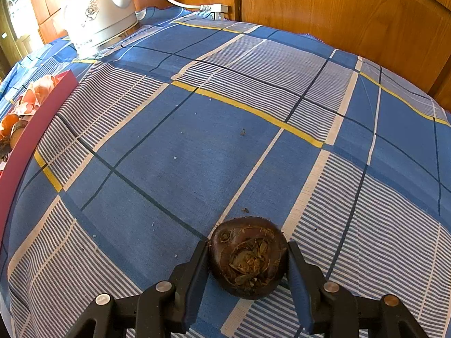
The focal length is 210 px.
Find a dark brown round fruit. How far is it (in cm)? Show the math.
Location: (248, 256)
Endpoints: (210, 258), (287, 258)
Size in the image = 287 - 210 = 77 px
Actual size: about 4.0 cm
Distance = focal length * actual size / size in the image = 210 * 4.0 / 77 = 10.9 cm
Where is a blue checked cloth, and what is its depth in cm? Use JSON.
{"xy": [251, 106], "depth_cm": 17.8}
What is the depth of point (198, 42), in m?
0.24
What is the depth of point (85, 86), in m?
0.18
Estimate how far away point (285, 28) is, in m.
0.29
